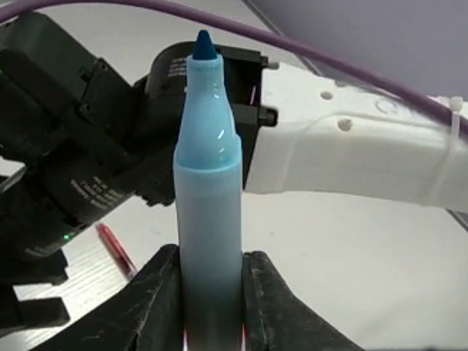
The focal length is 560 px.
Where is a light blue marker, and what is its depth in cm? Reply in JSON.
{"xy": [207, 231], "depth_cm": 11.8}
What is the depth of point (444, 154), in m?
0.300
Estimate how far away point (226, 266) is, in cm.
12.3
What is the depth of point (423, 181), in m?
0.313
